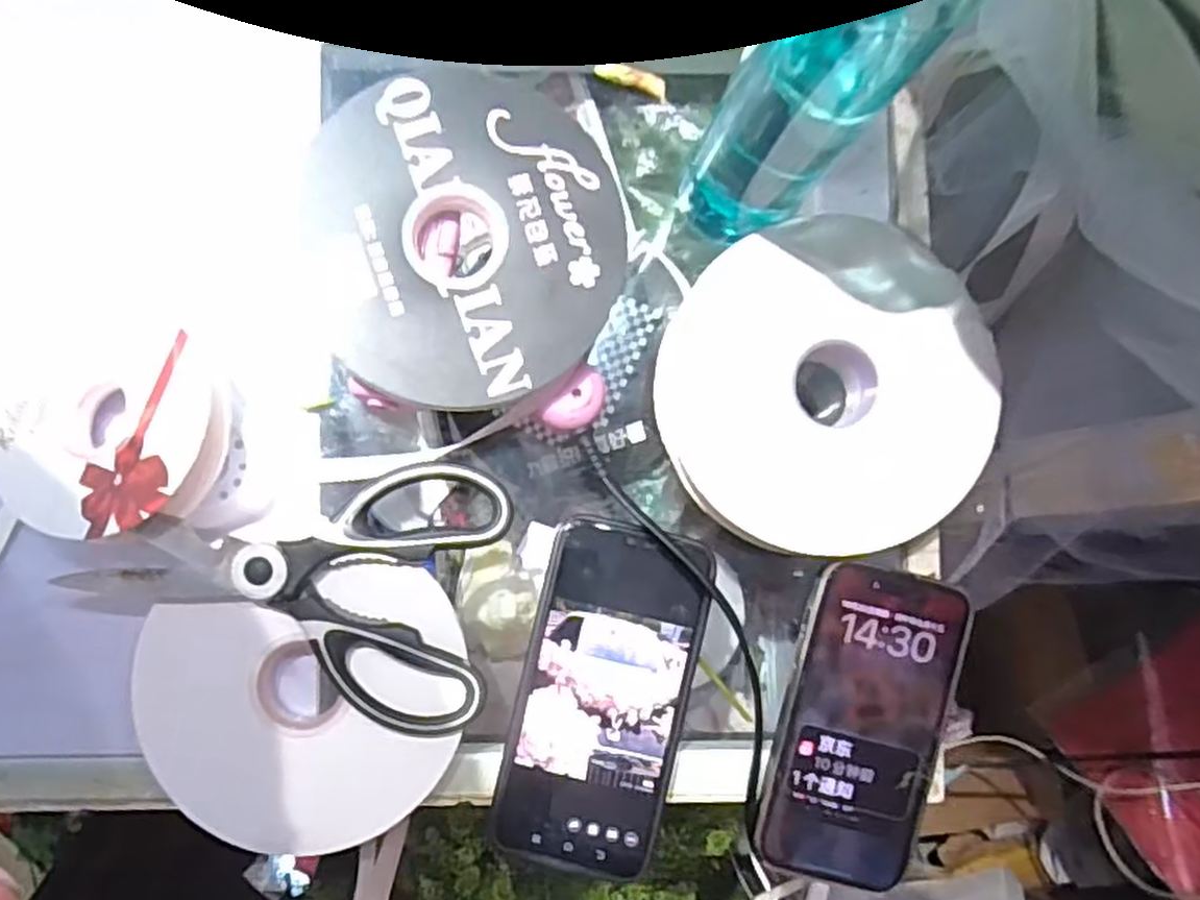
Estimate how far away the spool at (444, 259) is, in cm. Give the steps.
Edges: (463, 68), (463, 413)
Real size parallel to the image plane: about 15.4 cm
Size in the image = 413 - 68 = 345 px
Focal length: about 800 px
Depth = focal length * real size / size in the image = 800 * 15.4 / 345 = 35.7 cm
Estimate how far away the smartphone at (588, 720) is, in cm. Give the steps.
Edges: (639, 528), (561, 869)
Real size parallel to the image plane: about 16.1 cm
Size in the image = sqrt((639 - 561)^2 + (869 - 528)^2) = 350 px
Depth = focal length * real size / size in the image = 800 * 16.1 / 350 = 36.8 cm
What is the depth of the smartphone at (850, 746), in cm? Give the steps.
Edges: (904, 571), (826, 883)
Real size parallel to the image plane: about 14.9 cm
Size in the image = sqrt((904 - 826)^2 + (883 - 571)^2) = 322 px
Depth = focal length * real size / size in the image = 800 * 14.9 / 322 = 37.0 cm
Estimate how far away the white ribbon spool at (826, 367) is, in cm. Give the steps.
Edges: (652, 387), (1002, 387)
Real size parallel to the image plane: about 16.0 cm
Size in the image = 1002 - 652 = 350 px
Depth = focal length * real size / size in the image = 800 * 16.0 / 350 = 36.6 cm
